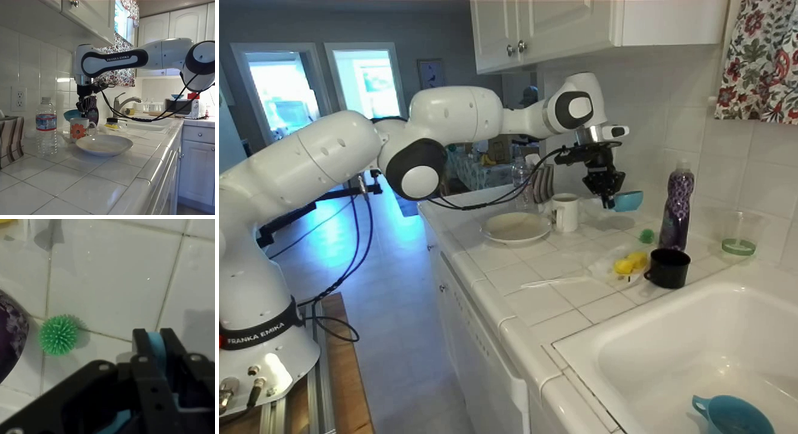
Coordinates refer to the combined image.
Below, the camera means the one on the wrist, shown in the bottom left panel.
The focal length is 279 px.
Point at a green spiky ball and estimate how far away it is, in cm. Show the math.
Pixel: (59, 335)
Edge pixels: (58, 315), (58, 355)
Apparent span = 355 − 315 = 40 px
True span ≈ 3.8 cm
Distance = focal length × true span / apparent span = 279 × 3.8 / 40 = 26.5 cm
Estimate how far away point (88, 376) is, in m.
0.113
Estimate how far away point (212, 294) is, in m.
0.239
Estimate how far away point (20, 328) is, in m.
0.278
